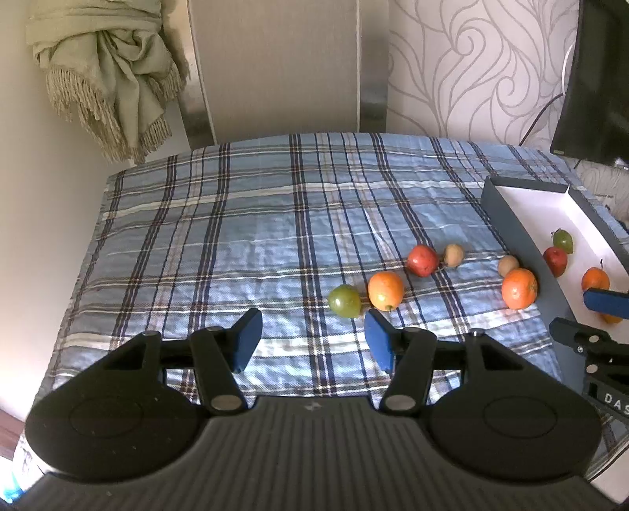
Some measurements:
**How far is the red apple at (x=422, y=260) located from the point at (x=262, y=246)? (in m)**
Estimated: 0.164 metres.

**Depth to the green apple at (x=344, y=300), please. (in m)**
I'd estimate 0.235 metres.

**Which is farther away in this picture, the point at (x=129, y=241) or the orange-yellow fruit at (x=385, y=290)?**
The point at (x=129, y=241) sits farther back.

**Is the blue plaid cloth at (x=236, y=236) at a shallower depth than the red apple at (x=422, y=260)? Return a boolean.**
false

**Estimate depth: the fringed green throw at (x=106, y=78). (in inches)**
11.6 inches.

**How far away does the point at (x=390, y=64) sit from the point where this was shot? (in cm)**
It's roughly 48.9 centimetres from the lens.

